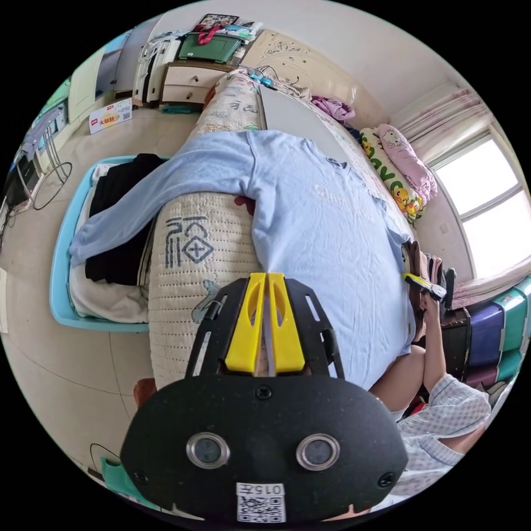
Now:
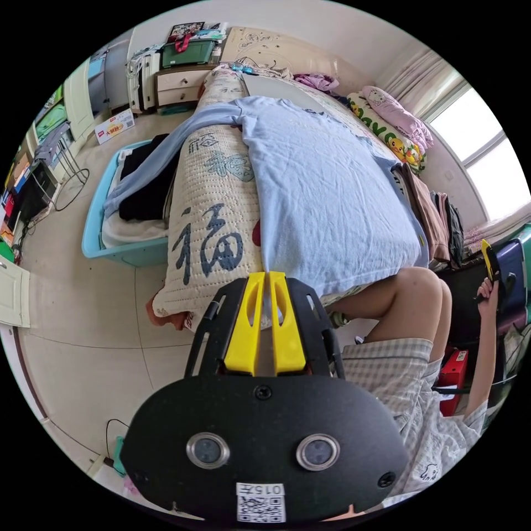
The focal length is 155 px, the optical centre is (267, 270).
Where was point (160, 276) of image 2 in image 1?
hidden
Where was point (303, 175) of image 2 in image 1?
hidden
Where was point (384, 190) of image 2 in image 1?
[391, 287]
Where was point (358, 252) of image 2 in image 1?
hidden
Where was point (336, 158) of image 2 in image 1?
[358, 262]
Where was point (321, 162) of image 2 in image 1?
[344, 284]
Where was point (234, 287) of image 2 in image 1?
on the gripper
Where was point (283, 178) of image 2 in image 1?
hidden
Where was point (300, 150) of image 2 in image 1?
[325, 267]
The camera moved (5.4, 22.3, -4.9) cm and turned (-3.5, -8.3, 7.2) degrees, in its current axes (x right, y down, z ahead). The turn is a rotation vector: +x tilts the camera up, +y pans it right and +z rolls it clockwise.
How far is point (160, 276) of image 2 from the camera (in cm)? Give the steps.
In image 1: hidden, so can't triangulate
Depth by eye ≈ 57.8 cm
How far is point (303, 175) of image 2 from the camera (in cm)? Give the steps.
In image 1: hidden, so can't triangulate
Depth by eye ≈ 23.9 cm
